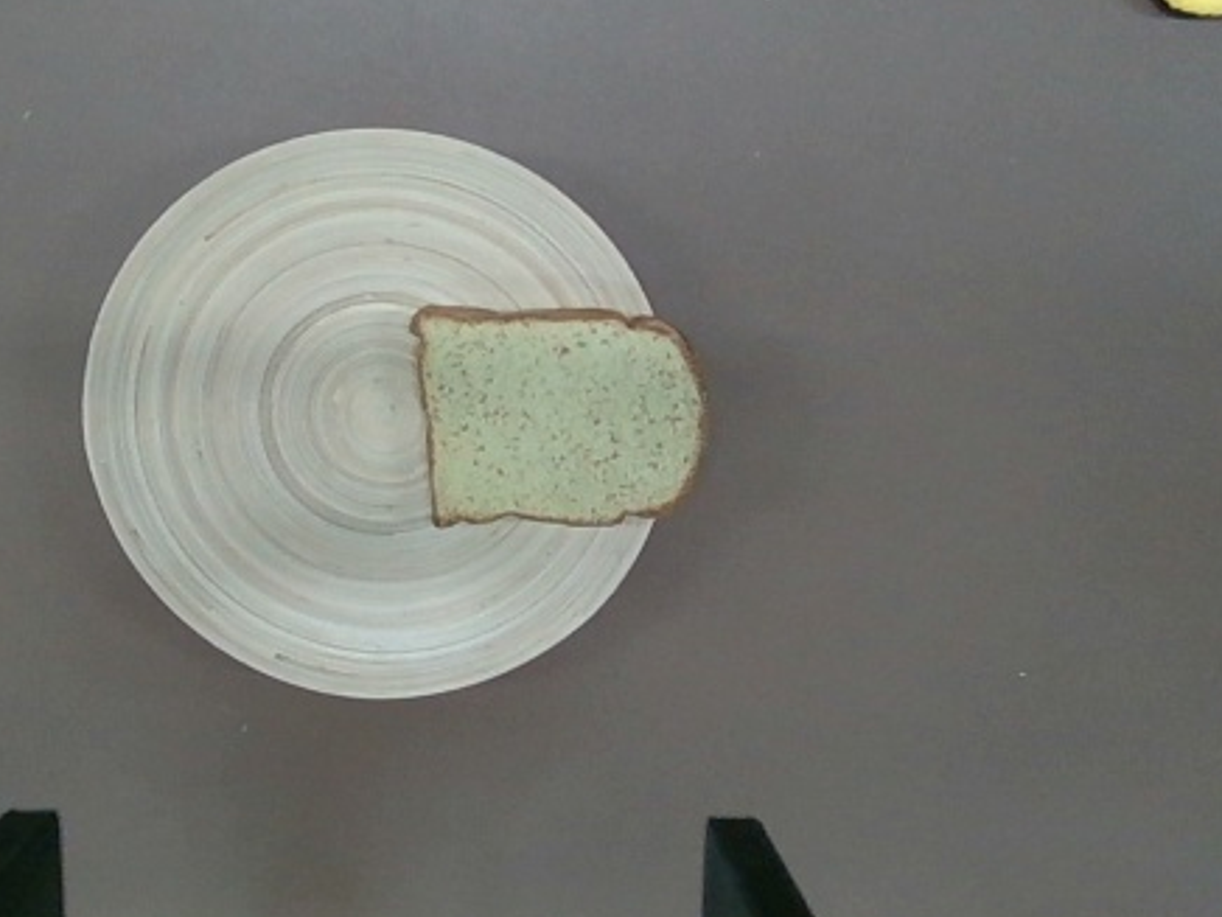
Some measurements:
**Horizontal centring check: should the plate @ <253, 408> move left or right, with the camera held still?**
right

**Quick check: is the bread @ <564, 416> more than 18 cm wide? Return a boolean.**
False

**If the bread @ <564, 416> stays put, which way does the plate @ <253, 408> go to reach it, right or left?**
right

